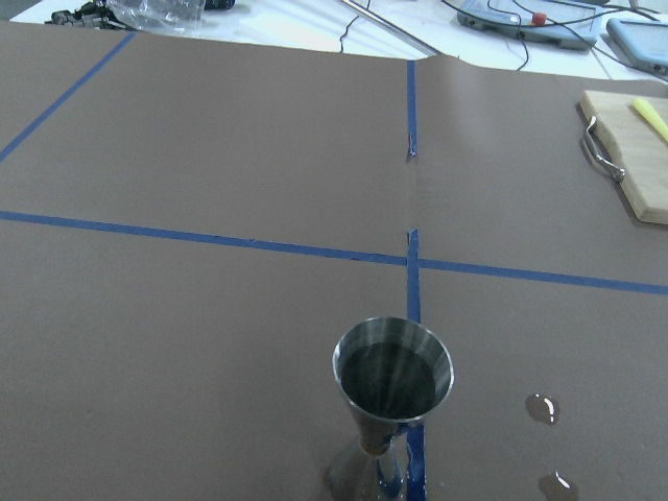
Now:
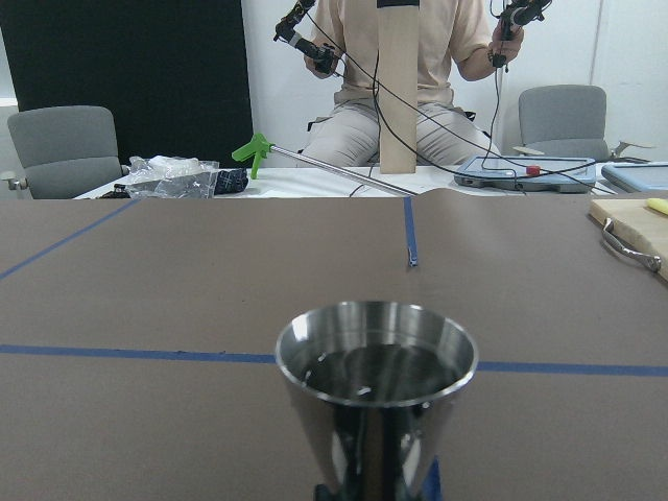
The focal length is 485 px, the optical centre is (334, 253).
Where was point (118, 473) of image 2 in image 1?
[191, 342]
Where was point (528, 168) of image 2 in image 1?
[534, 16]
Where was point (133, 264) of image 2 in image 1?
[150, 129]
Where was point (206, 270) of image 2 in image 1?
[222, 143]
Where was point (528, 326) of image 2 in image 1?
[502, 231]
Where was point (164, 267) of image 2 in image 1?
[181, 136]
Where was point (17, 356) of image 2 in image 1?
[74, 230]
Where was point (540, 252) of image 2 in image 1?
[525, 149]
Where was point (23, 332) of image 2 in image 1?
[70, 204]
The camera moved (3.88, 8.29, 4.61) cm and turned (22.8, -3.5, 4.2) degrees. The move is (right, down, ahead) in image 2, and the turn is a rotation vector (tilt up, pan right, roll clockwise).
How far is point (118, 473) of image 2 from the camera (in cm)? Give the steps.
Match in image 1: (191, 342)
Lens distortion: small
Corrected for the turn = (191, 342) rotated by (-22.8, 3.5, -4.2) degrees = (216, 578)
Parallax in y = 578 - 473 = 105 px
Pixels from centre = 578 - 253 = 325 px
Depth = (focal length * move down - pixels from centre * move ahead) / parallax = (485 * 8.29 - 325 * 4.61) / 105 = (4020.65 - 1498.25) / 105 = 2522.4 / 105 = 24.0 cm
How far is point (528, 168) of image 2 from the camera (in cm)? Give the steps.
Match in image 1: (534, 16)
Lens distortion: small
Corrected for the turn = (534, 16) rotated by (-22.8, 3.5, -4.2) degrees = (536, 209)
Parallax in y = 209 - 168 = 41 px
Pixels from centre = 209 - 253 = -44 px
Depth = (focal length * move down - pixels from centre * move ahead) / parallax = (485 * 8.29 - (-44) * 4.61) / 41 = (4020.65 - (-202.84)) / 41 = 4223.49 / 41 = 103.0 cm
